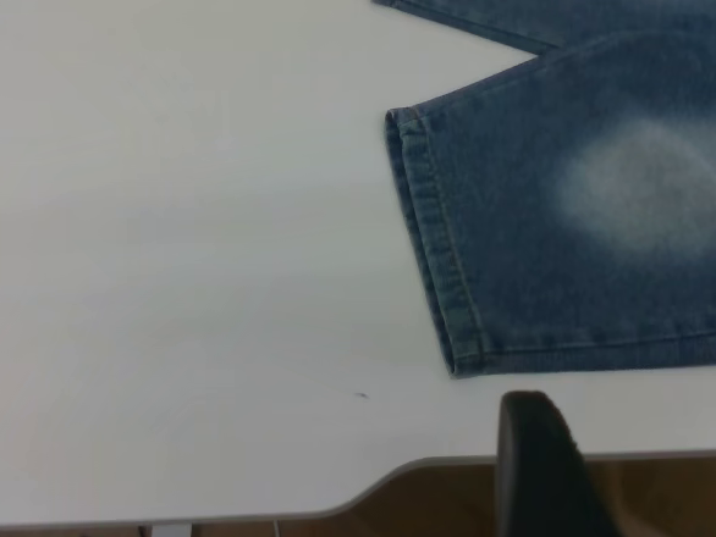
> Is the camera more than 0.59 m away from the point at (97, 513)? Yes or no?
No
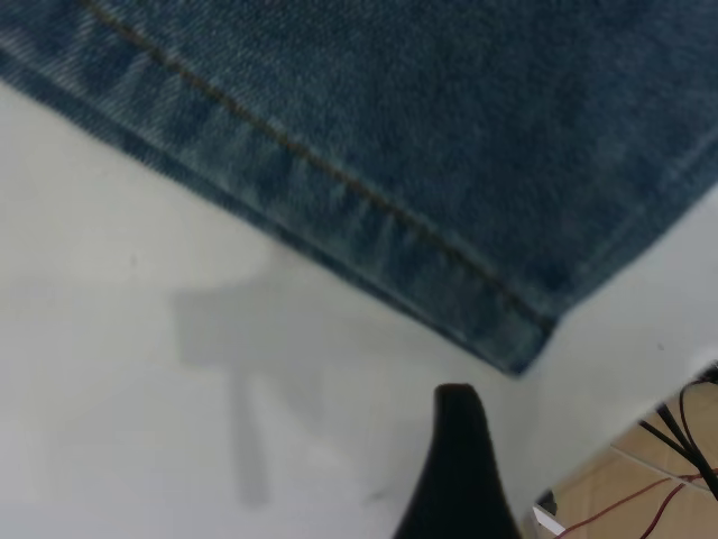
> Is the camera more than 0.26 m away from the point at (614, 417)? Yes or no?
No
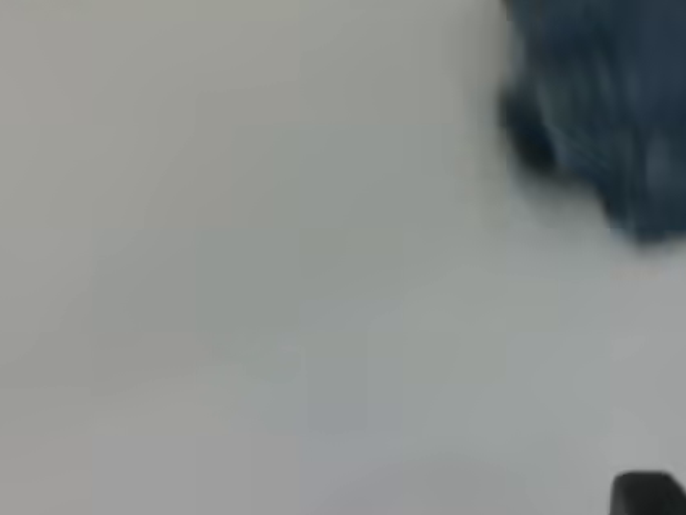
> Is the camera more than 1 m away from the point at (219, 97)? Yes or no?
No
